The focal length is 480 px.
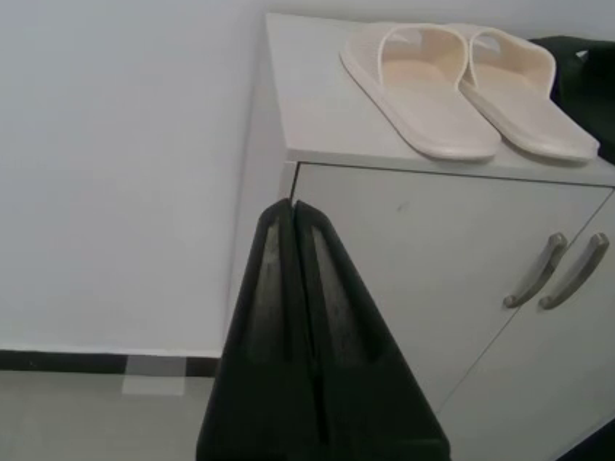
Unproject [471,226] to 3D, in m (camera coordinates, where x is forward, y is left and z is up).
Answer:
(0.329, -0.108, 0.003)

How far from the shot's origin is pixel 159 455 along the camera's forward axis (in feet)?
2.376

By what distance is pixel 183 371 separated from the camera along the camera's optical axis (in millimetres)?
806

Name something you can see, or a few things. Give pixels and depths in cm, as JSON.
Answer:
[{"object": "cream slippers", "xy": [467, 87], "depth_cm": 35.0}]

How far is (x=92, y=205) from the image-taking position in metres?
0.556

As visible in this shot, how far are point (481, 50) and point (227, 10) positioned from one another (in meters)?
0.230

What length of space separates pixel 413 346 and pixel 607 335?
0.178m

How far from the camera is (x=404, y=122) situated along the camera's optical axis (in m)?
0.297

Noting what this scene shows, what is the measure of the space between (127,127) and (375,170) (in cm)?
32.9

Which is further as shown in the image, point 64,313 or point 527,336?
point 64,313

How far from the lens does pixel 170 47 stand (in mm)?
454

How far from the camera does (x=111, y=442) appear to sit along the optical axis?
0.715 metres

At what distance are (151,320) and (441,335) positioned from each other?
46.9 centimetres

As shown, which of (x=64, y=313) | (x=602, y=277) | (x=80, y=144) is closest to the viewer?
(x=602, y=277)

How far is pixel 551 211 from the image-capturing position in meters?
0.334

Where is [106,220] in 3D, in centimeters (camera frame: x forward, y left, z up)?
(57.3, 25.5, 1.3)

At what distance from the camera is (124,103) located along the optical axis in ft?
1.576

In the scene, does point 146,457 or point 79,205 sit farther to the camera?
point 146,457
